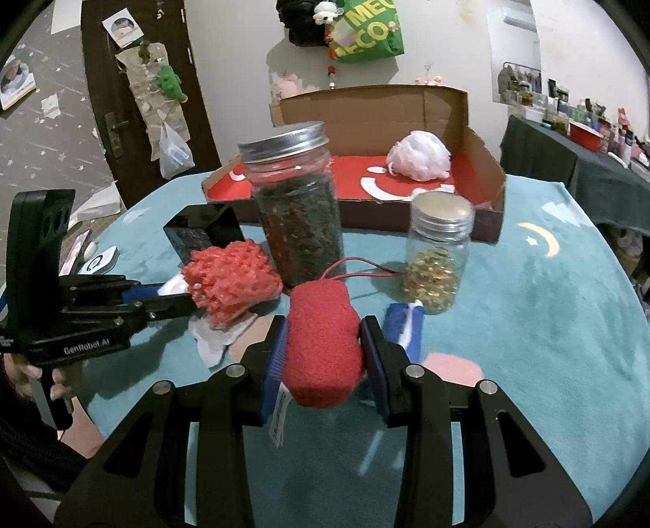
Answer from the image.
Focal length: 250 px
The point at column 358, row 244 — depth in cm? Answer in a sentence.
Seen from the camera, the point at column 358, row 244 lies at a depth of 24.3 centimeters.
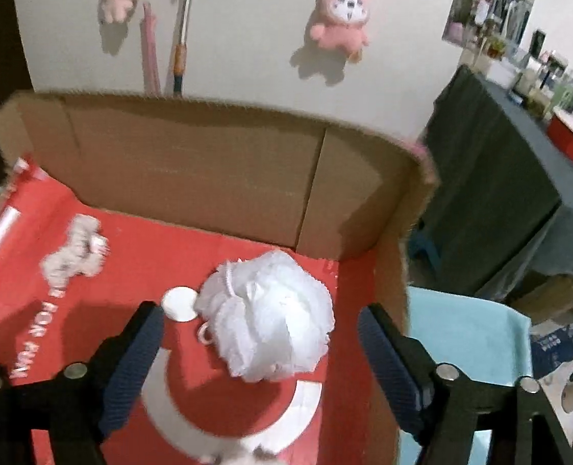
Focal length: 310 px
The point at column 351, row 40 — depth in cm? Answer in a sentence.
Seen from the camera, the point at column 351, row 40 lies at a depth of 78.7 centimeters.
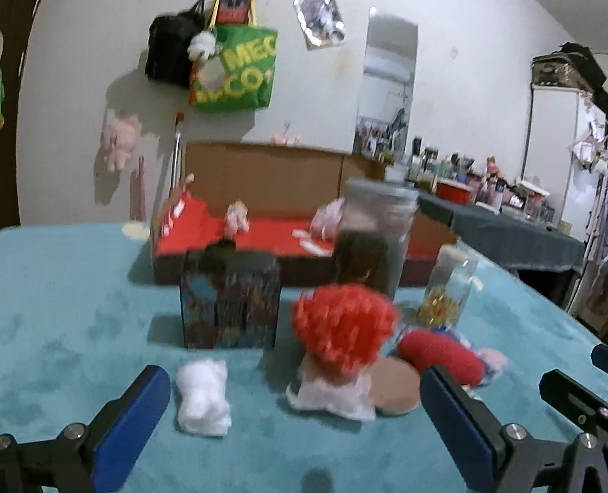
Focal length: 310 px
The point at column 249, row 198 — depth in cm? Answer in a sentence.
Seen from the camera, the point at column 249, row 198 lies at a depth of 52.5 centimeters.
